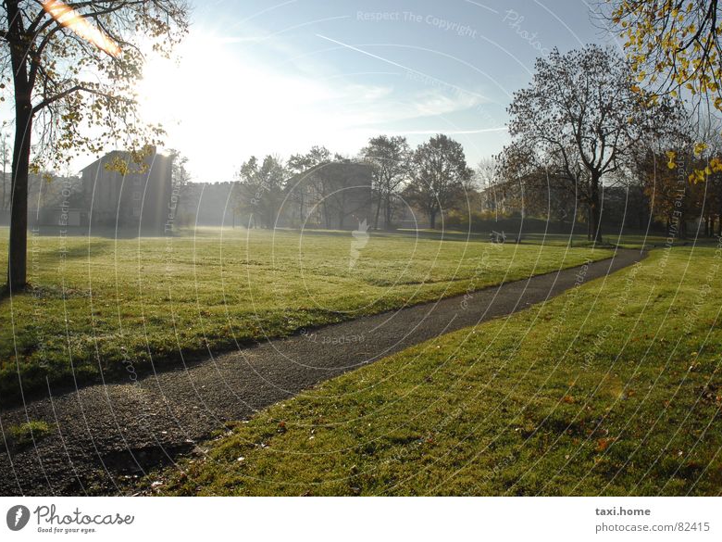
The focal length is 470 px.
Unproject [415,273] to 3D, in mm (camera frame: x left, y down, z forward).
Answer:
(-2670, 136, 23173)

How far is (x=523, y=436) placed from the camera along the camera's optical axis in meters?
6.33

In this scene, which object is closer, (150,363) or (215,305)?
(150,363)

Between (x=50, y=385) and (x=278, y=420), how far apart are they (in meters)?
4.35

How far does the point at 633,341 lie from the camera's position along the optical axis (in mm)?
10247

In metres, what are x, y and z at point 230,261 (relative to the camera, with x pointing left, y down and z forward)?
(7.39, -0.53, 26.60)

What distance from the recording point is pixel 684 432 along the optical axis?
6410mm

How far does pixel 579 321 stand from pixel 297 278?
40.2 ft

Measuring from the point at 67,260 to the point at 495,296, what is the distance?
69.6 ft

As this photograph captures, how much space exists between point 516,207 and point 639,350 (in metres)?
35.9

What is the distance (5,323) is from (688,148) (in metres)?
34.4

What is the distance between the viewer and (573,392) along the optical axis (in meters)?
7.75

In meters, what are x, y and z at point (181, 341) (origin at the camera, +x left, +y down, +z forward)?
(4.06, 1.59, 10.61)

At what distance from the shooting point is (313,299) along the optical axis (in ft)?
52.9

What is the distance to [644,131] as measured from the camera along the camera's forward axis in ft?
108

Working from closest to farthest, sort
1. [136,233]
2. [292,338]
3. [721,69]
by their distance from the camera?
[721,69]
[292,338]
[136,233]

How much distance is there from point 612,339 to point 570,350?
1.34 m

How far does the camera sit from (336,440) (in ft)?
20.5

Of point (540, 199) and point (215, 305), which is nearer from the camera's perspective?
point (215, 305)

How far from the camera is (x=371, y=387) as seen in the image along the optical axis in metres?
8.18

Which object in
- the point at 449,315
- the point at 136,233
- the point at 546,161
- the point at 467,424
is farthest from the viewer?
the point at 136,233

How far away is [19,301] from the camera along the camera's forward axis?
43.9ft

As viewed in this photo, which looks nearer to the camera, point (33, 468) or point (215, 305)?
point (33, 468)
